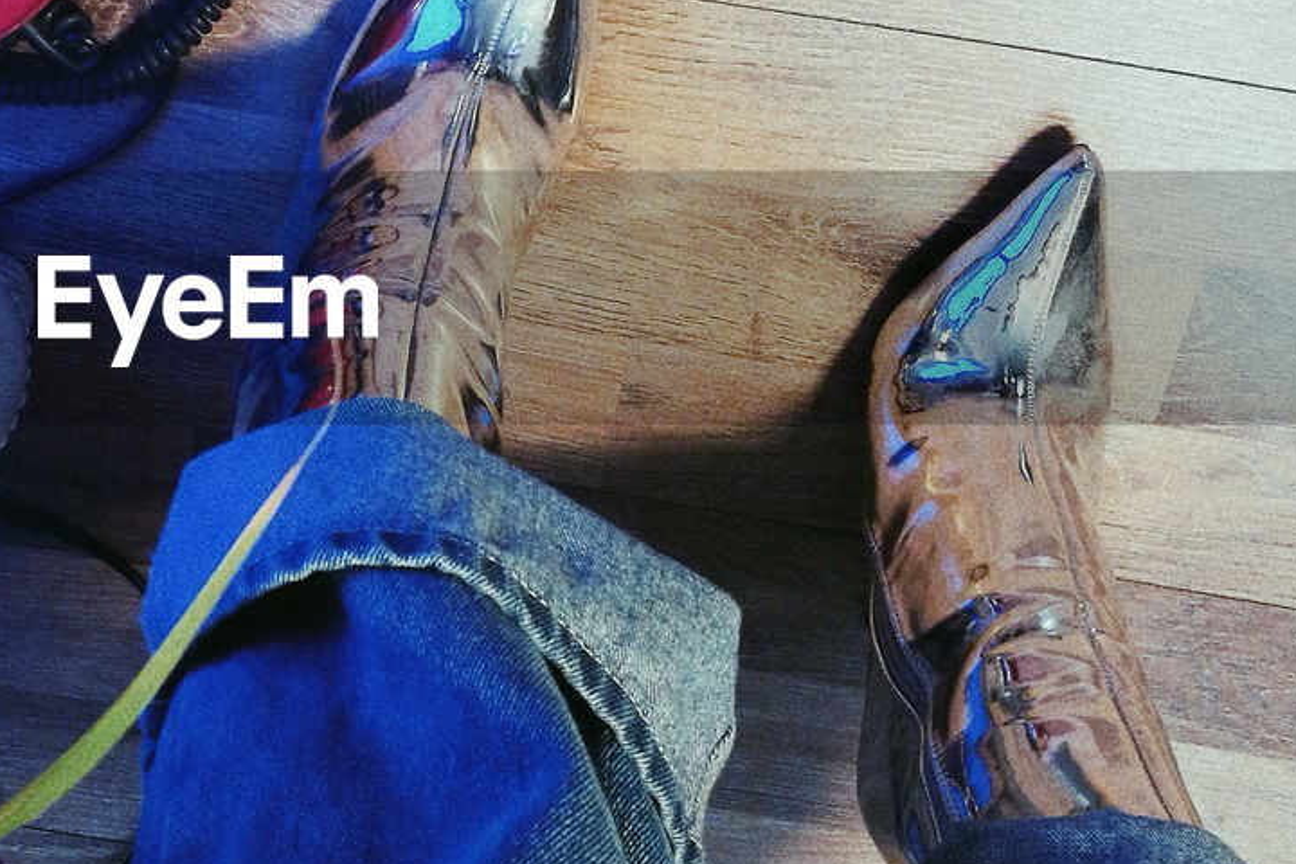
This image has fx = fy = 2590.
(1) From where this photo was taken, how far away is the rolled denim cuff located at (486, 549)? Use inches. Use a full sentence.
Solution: The rolled denim cuff located at (486, 549) has a depth from the camera of 27.1 in.
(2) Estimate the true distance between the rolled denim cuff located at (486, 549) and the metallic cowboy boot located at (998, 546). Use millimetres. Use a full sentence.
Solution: Measured point to point, the rolled denim cuff located at (486, 549) and the metallic cowboy boot located at (998, 546) are 265 mm apart.
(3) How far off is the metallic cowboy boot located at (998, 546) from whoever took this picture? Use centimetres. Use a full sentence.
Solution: Measured from the camera, the metallic cowboy boot located at (998, 546) is 87.5 cm away.
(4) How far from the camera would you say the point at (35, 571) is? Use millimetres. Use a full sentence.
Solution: The point at (35, 571) appears at a camera distance of 970 mm.
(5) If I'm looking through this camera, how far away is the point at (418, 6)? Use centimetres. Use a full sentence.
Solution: In this image, the depth of the point at (418, 6) is roughly 88.8 cm.
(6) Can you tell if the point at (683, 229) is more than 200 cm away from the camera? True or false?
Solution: false
